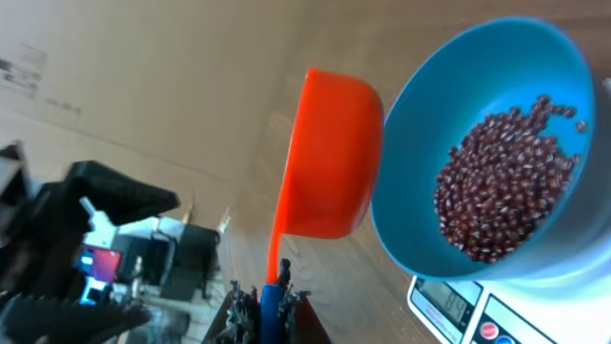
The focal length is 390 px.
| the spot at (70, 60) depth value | 83.0 centimetres. |
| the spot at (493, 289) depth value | 29.0 centimetres. |
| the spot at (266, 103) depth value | 102.2 centimetres. |
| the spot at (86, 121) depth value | 89.1 centimetres. |
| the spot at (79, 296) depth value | 28.5 centimetres. |
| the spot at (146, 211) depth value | 31.8 centimetres. |
